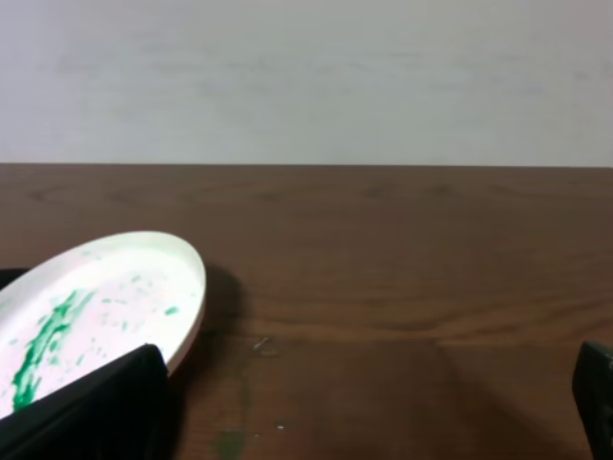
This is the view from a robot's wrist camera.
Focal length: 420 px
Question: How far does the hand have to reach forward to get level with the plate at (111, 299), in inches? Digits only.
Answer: 7.9

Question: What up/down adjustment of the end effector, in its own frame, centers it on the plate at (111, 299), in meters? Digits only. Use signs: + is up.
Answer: -0.116

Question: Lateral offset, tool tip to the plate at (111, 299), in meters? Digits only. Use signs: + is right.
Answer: -0.200

